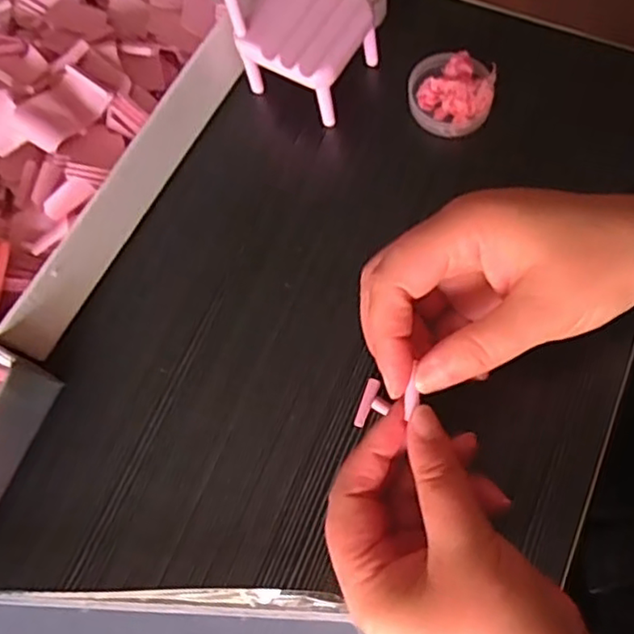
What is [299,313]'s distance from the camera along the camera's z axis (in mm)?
368

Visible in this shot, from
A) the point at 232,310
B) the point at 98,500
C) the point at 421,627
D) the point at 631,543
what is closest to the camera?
the point at 421,627

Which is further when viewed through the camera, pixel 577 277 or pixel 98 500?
pixel 98 500

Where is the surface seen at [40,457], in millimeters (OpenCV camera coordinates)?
(-141, 76, 350)

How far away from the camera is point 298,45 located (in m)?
0.389

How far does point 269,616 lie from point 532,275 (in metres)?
0.196

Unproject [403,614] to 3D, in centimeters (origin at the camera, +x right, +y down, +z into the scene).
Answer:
(3.2, 11.2, 22.0)

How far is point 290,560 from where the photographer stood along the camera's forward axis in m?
0.307

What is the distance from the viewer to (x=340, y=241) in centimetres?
38.9

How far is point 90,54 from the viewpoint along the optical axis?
16.25 inches

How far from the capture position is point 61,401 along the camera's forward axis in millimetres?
360

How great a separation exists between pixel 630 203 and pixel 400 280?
0.100 metres

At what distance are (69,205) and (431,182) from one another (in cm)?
20.3

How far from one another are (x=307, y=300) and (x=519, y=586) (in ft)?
0.680

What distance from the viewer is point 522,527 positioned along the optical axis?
0.293 metres

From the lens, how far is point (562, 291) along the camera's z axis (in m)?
0.236

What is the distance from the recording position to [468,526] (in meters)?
0.227

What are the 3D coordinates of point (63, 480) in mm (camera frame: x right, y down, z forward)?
(-129, 88, 344)

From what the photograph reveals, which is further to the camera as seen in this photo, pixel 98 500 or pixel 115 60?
pixel 115 60

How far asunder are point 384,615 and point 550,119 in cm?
35.3

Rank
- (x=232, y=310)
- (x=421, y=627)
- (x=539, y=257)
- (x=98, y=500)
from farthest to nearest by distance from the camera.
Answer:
(x=232, y=310), (x=98, y=500), (x=539, y=257), (x=421, y=627)

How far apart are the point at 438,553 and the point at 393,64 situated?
34.6 cm

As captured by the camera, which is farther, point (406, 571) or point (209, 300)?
point (209, 300)
